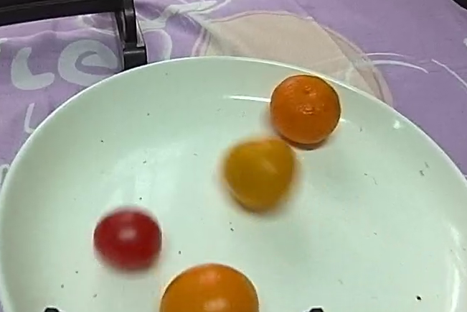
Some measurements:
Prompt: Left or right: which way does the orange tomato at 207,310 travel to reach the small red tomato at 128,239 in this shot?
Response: Left.

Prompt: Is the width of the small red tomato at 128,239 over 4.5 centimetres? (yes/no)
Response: No.

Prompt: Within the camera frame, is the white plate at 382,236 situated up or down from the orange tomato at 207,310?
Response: Up.

